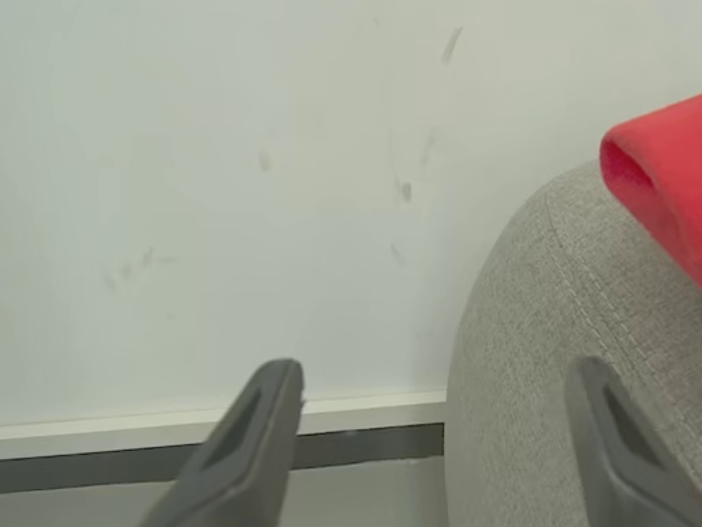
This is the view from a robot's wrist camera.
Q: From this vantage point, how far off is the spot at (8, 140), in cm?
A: 43.5
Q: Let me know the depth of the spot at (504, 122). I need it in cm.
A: 41.8
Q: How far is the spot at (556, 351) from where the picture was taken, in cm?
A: 20.9
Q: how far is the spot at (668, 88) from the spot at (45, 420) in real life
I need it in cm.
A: 50.8
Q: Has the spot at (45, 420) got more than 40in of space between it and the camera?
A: no
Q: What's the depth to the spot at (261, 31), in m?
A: 0.402
